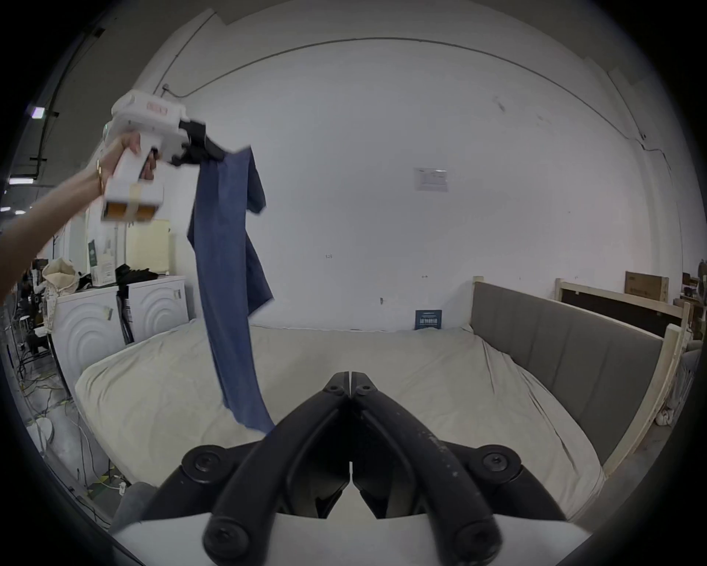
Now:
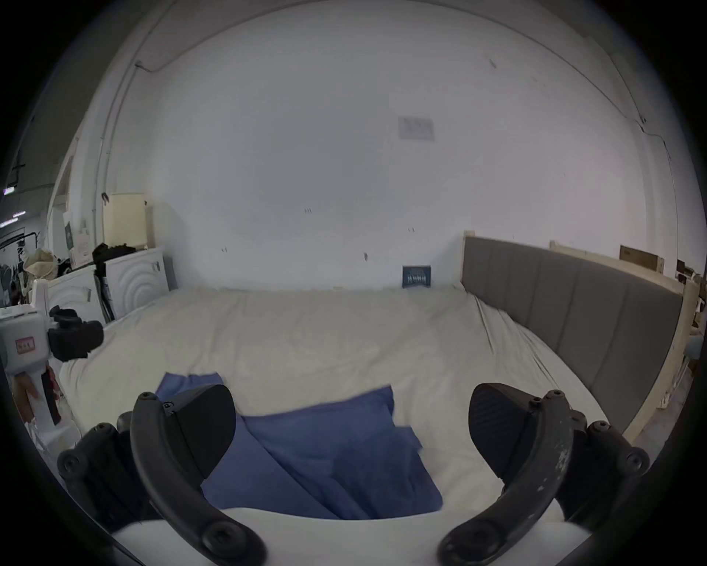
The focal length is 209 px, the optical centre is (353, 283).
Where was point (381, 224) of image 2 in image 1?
[396, 271]
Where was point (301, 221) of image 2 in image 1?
[321, 264]
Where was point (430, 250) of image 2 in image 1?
[441, 294]
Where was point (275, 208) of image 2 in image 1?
[298, 251]
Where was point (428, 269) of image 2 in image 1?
[439, 312]
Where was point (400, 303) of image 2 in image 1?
[413, 346]
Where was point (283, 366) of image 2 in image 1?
hidden
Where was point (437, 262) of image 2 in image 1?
[448, 306]
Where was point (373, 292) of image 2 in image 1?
[388, 334]
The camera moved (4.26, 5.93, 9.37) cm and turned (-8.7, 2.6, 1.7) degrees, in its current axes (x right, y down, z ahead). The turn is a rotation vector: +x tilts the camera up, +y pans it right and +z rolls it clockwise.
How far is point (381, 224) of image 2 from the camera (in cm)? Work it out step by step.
Match in image 1: (396, 271)
Lens distortion: small
With the camera's turn undone = (396, 271) rotated by (8.7, -2.6, -1.7) degrees = (386, 238)
Parallax in y = 238 - 224 = 14 px
Pixels from centre = 238 - 283 = -45 px
Depth = (focal length * move down - pixels from centre * move ahead) / parallax = (209 * 5.93 - (-45) * 9.37) / 14 = (1239.37 - (-421.65)) / 14 = 1661.02 / 14 = 118.6 cm
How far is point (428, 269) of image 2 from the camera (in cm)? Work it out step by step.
Match in image 1: (439, 312)
Lens distortion: small
With the camera's turn undone = (439, 312) rotated by (8.7, -2.6, -1.7) degrees = (428, 278)
Parallax in y = 278 - 269 = 9 px, too small to triangulate
Depth: about 120.9 cm
